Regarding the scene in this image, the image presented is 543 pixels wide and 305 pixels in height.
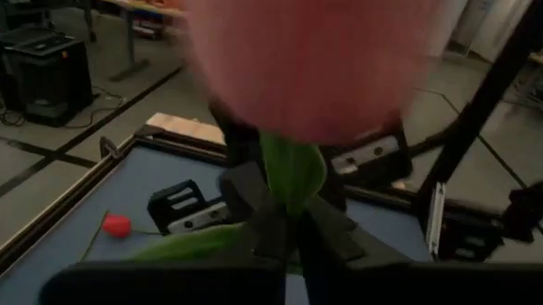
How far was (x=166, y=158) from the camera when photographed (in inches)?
29.02

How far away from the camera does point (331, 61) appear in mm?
66

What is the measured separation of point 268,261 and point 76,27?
4.748 m

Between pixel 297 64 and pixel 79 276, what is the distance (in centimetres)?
5.6

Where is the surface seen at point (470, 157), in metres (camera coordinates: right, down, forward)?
(1.988, 0.055, 2.962)

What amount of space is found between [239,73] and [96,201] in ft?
2.055

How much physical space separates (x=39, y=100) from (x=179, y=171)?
2146 millimetres

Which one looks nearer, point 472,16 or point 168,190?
point 168,190

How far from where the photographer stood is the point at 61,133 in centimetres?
215.9

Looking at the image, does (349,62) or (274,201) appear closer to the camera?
(349,62)

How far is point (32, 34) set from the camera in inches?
85.54

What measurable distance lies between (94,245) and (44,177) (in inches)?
65.68

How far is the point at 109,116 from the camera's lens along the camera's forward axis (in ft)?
8.071

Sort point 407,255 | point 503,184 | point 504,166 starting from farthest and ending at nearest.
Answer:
point 504,166 → point 503,184 → point 407,255

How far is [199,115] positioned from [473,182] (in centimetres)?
250.0

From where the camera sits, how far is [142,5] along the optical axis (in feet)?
8.474

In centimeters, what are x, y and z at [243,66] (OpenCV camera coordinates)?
(-0.7, -2.1, 7.4)

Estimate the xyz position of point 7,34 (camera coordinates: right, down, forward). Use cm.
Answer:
(-189.2, -84.7, 208.5)

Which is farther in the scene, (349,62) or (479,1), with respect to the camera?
(479,1)

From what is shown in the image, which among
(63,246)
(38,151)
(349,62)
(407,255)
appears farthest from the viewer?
(38,151)

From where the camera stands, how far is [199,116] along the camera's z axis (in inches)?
107.43

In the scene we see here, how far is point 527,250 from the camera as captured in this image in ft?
6.323

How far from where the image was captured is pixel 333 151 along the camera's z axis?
21.1 cm
